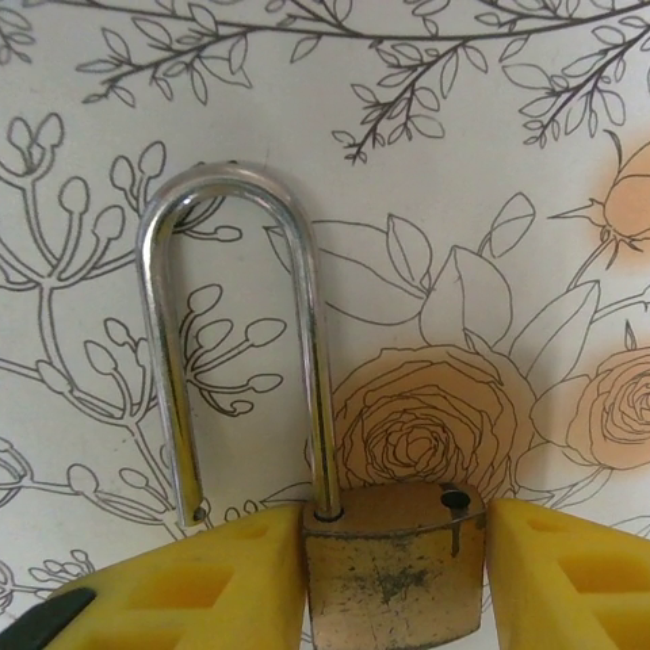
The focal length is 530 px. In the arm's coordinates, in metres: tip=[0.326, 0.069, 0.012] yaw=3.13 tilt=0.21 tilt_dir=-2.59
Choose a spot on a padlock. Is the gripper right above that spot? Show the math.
Padlock: at (392, 562)
Going straight down, the gripper lands at: (399, 526)
Gap right in the picture: about -0.003 m
Gap up in the picture: about 0.000 m
Picture right, in the arm's axes = (cos(yaw), sin(yaw)) = (cos(3.13), sin(3.13)) = (-1.000, 0.012)
Picture up, in the arm's axes = (-sin(yaw), cos(yaw)) = (-0.012, -1.000)
Move = gap right * picture right + gap up * picture up = -0.003 * (-1.000, 0.012) + 0.000 * (-0.012, -1.000) = (0.003, 0.000) m
Goal = tip + move = (0.326, 0.069) + (0.003, 0.000) = (0.329, 0.069) m
Distance to move = sqrt(0.003^2 + 0.000^2) = 0.003 m
Lined up (within 0.02 m)? 0.003 < 0.02, so yes
